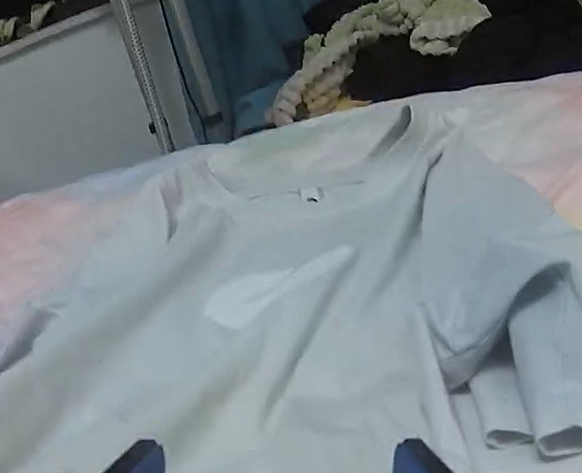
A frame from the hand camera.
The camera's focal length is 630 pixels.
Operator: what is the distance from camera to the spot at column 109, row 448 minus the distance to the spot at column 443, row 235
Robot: -87 mm.
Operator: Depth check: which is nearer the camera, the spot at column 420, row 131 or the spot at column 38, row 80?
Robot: The spot at column 420, row 131.
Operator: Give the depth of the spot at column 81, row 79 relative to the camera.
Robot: 1688 mm.
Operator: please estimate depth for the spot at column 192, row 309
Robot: 396 mm.
